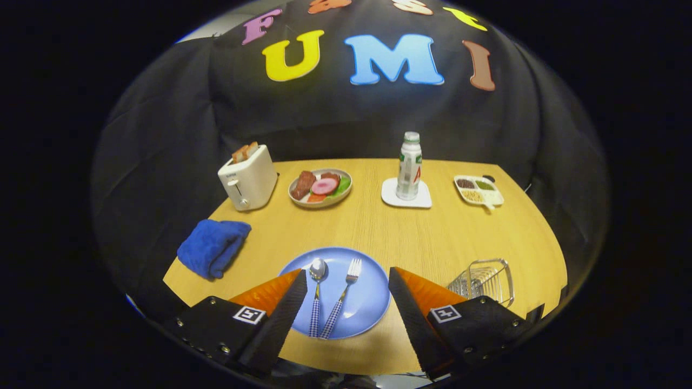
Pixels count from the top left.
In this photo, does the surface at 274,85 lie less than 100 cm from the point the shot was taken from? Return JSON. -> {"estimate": true}
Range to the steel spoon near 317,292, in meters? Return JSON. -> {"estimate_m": 0.262}
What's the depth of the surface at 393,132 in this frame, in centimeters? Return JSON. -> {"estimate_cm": 61.1}
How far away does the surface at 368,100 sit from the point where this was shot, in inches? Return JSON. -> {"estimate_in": 21.1}
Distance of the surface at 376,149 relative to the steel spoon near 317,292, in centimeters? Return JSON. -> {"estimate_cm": 61.4}
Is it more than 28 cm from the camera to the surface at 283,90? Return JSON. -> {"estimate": true}
